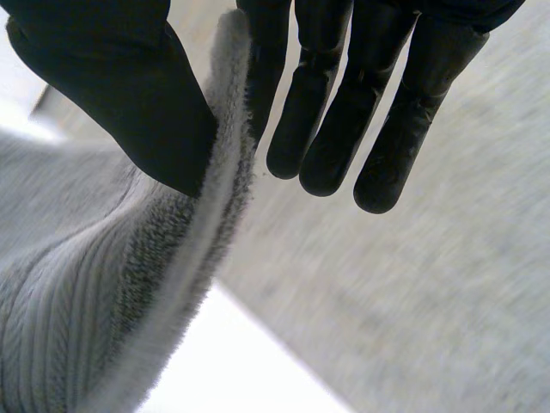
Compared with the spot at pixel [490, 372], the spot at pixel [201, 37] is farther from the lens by 7.5 inches.
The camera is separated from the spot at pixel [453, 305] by 22.7 inches.
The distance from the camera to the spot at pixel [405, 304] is 23.6 inches.
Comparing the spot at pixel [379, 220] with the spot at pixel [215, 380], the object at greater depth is the spot at pixel [379, 220].
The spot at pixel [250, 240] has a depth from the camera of 27.5 inches.
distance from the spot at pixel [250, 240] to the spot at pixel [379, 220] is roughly 10.1 inches
